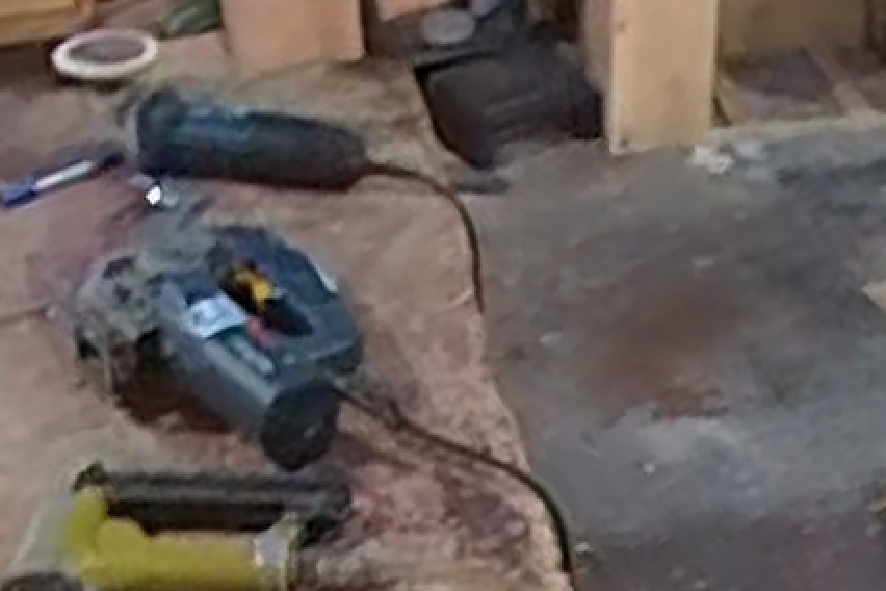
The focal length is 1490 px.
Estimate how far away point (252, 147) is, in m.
1.298
